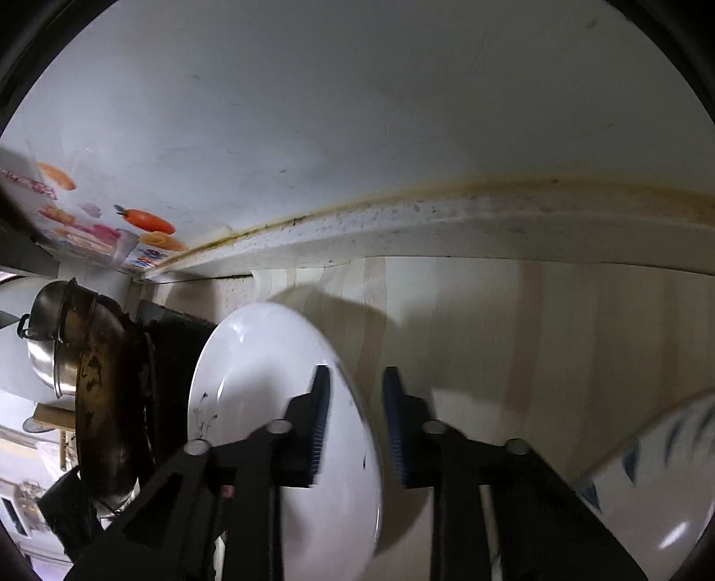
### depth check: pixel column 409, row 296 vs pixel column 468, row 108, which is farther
Pixel column 409, row 296.

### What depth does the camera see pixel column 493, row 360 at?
4.3 in.

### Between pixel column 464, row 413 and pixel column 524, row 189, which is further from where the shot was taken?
Pixel column 464, row 413.

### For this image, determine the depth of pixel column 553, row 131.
2.2 in.

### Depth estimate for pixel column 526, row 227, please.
3.5 in.

